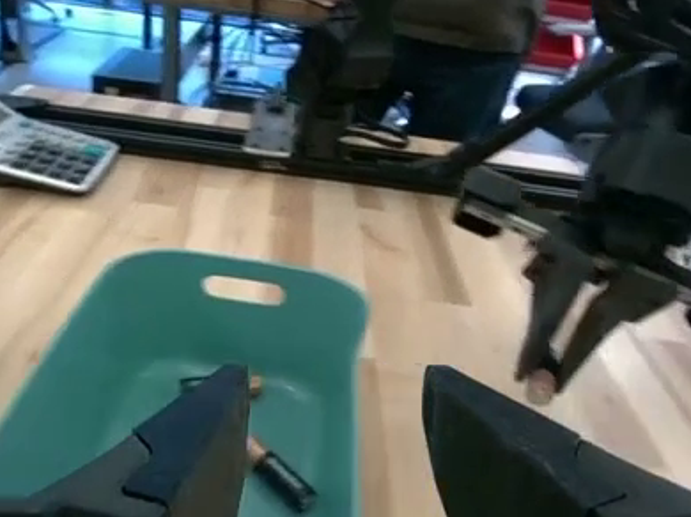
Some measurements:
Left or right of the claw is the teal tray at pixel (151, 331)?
For the teal tray at pixel (151, 331), it's left.
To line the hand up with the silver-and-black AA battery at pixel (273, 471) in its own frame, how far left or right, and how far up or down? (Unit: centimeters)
Move 1.7 centimeters left and 13.1 centimeters down.
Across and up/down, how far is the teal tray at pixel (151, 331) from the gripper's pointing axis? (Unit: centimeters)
Move the gripper 9.0 centimeters left and 8.3 centimeters down.
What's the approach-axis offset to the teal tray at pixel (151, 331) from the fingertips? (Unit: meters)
Around 0.216 meters forward.
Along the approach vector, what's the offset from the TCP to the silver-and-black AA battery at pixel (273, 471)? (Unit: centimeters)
I'd say 14.8 centimeters.
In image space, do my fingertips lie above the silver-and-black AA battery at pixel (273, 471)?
Yes.
